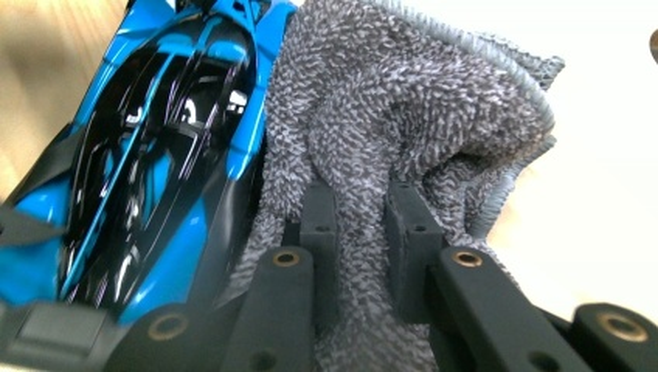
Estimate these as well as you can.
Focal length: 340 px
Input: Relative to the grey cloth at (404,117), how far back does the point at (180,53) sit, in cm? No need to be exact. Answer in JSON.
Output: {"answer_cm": 2}
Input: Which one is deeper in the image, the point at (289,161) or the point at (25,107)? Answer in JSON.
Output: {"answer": "point at (25,107)"}
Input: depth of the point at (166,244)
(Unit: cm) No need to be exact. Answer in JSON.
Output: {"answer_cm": 9}
